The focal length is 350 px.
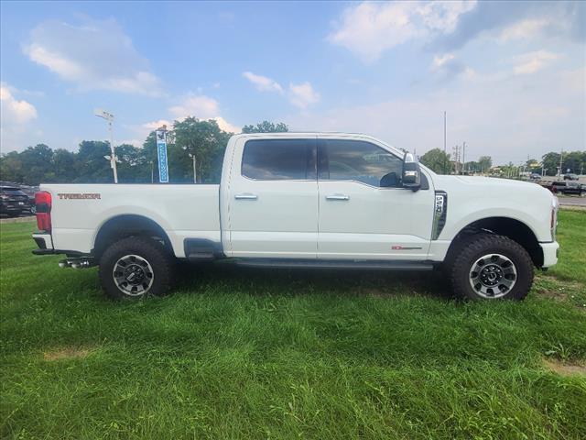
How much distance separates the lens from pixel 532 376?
2.40m

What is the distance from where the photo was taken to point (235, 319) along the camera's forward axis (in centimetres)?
331

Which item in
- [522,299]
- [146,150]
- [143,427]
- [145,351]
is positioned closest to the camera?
[143,427]

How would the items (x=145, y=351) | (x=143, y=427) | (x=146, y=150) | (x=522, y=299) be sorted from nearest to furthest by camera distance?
(x=143, y=427), (x=145, y=351), (x=522, y=299), (x=146, y=150)

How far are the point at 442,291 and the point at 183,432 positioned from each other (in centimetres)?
327

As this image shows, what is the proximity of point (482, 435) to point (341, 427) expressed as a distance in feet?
2.53

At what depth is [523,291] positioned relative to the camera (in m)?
3.64

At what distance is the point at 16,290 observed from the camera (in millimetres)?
4527

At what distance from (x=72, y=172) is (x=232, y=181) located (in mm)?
84820

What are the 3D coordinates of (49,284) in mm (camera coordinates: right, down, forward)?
(-3220, 855, 4680)

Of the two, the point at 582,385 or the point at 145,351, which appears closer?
the point at 582,385

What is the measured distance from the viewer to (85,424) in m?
2.07

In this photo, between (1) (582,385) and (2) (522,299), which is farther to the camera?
(2) (522,299)

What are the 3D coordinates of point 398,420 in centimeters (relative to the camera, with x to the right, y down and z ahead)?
(62, 117, 206)

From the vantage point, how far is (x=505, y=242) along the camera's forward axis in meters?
3.62

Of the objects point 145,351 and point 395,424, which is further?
point 145,351

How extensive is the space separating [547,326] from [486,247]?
0.87m

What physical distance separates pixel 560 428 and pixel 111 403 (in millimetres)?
2687

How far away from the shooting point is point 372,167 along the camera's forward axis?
3.90 metres

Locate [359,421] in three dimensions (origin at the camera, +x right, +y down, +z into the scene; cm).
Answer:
(38, 117, 205)

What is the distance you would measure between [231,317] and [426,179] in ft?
8.02

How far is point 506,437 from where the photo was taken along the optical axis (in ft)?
6.35

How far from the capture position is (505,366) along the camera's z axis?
2.58m
